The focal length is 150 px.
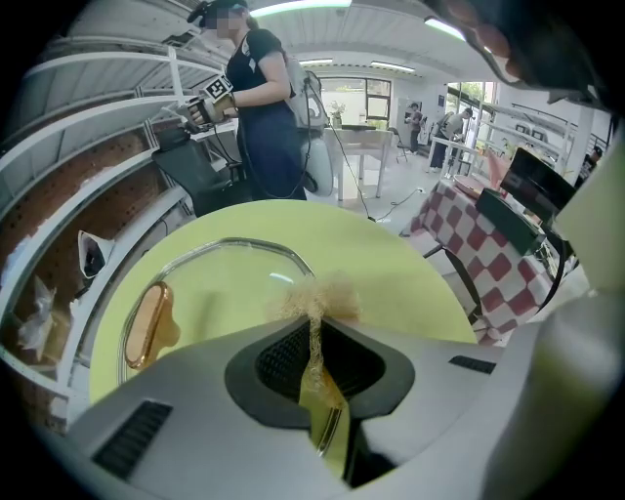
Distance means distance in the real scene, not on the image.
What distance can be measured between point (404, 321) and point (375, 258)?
0.283ft

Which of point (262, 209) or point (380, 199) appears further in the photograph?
point (380, 199)

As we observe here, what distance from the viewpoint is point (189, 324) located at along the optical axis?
135mm

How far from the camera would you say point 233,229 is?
26.2 cm

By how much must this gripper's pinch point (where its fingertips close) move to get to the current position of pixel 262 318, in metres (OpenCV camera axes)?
(-0.062, 0.023, 0.031)

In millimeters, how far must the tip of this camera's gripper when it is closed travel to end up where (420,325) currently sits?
104

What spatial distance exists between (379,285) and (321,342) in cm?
9.6

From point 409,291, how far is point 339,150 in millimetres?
1603

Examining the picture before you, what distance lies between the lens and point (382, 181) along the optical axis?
168.3 cm

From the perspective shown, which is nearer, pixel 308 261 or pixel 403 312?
pixel 403 312

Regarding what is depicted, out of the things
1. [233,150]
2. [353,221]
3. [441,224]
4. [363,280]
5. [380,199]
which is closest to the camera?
[363,280]

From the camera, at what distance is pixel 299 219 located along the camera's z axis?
0.861 ft

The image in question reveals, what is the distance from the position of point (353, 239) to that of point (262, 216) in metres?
0.182

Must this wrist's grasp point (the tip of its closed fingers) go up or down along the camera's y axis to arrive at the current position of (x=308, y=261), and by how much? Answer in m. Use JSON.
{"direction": "up", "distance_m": 0.034}

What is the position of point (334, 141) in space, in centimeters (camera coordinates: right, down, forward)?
(20.5, -106.5, 129.9)

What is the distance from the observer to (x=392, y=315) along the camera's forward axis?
133mm

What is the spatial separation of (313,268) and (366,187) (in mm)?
2280

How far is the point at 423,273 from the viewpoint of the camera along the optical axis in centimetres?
16.1

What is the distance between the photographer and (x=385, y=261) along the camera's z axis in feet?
0.596

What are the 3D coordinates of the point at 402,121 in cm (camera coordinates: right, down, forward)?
(301.9, -426.2, 366.7)

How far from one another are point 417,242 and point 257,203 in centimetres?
126.6

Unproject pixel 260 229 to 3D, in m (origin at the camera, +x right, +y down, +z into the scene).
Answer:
(-0.096, -0.031, 0.253)

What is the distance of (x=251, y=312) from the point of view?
5.78 inches

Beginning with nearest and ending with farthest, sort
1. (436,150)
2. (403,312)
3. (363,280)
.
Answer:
(403,312) < (363,280) < (436,150)

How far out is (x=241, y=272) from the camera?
0.185 metres

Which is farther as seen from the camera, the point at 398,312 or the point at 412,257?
the point at 412,257

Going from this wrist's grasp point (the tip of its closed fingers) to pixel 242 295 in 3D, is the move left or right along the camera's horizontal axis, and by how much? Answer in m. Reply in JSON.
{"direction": "left", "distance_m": 0.093}
